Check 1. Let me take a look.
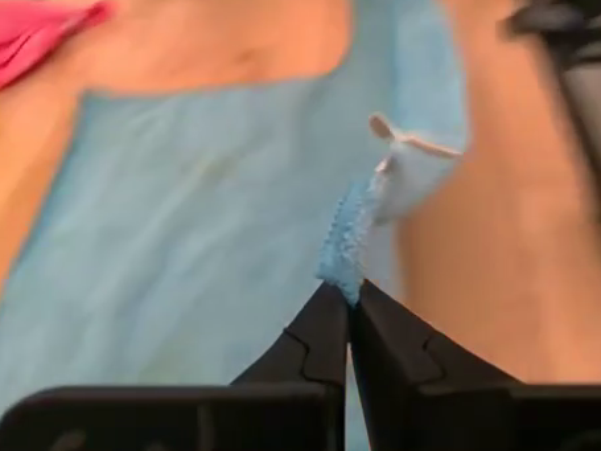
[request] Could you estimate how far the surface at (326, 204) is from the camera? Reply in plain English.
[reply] That's 11.4 in.
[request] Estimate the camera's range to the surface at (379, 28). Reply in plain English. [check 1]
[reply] Depth: 16.0 in.
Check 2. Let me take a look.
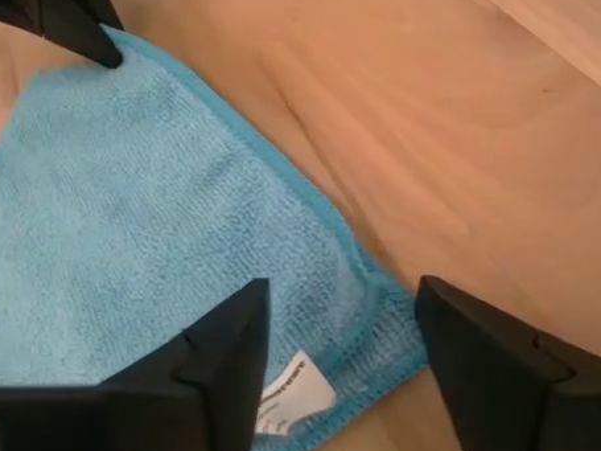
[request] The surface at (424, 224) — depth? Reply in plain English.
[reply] 4.4 in from the camera.
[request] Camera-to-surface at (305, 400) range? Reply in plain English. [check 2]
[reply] Around 4.5 in.
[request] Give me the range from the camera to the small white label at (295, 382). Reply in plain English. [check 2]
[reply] 4.5 in or so.
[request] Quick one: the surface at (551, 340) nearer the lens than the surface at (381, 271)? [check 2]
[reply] Yes
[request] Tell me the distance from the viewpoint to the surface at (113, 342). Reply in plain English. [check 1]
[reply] About 9.9 in from the camera.
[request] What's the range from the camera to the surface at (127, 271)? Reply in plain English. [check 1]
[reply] That's 11.0 in.
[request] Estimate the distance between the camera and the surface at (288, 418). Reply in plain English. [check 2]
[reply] Approximately 4.5 in.
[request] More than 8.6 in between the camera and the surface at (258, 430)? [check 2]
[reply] No
